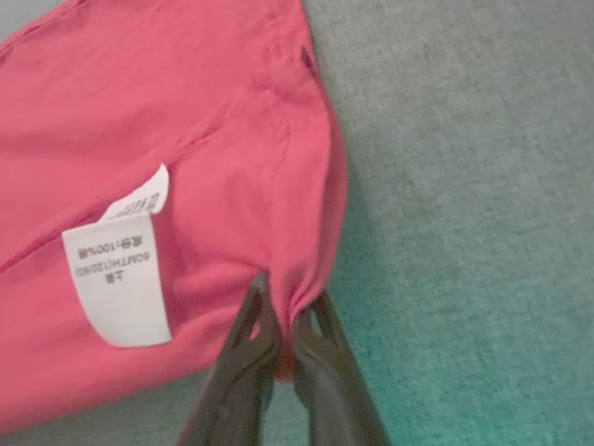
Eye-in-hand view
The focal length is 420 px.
Operator: What distance separates the surface at column 58, row 86 from the garment at column 32, row 208?
Robot: 0.07 m.
Operator: How far off is the surface at column 58, row 86 from whoever took this picture?
Robot: 0.21 m.
Operator: Work out how much farther the garment at column 32, row 208 lies from the camera than the surface at column 514, row 285 does.
Robot: 0.06 m.
